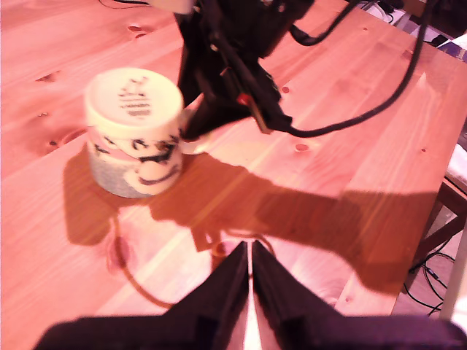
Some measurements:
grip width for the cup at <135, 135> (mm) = 77
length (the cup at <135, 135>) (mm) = 108
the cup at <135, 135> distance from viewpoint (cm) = 24
